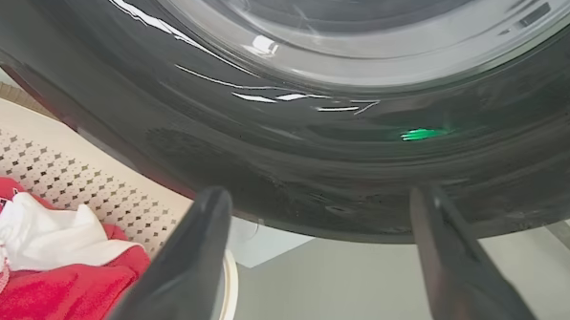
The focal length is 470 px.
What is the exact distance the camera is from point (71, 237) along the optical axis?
1.396 feet

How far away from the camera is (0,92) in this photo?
0.393 m

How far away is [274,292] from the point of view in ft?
2.246

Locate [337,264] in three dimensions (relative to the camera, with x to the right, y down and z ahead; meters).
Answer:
(0.090, 0.178, 0.810)

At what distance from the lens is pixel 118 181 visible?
1.544ft

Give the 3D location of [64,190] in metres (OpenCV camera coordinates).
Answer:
(-0.214, 0.029, 0.473)

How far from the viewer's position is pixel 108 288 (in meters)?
0.386

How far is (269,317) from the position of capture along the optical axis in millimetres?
658

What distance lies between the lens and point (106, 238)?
465mm

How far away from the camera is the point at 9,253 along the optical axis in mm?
366

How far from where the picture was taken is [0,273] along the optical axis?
1.133 feet

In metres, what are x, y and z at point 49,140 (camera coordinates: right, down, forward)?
(-0.213, -0.018, 0.437)
